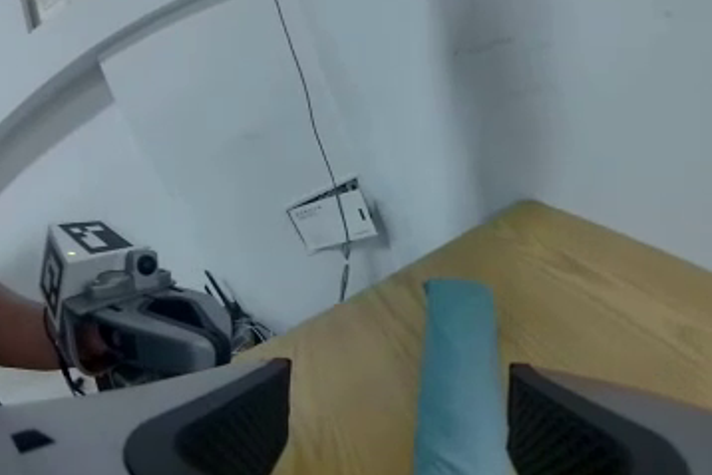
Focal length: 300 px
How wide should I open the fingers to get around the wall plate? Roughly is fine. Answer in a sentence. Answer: That'd be about 11 in.
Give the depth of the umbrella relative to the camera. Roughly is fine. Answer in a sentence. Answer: I'd estimate 6 in.
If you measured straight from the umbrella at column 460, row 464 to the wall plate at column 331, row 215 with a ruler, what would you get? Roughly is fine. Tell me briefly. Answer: Roughly 39 in.
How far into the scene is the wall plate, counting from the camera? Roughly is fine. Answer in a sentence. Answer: I'd say 43 in.
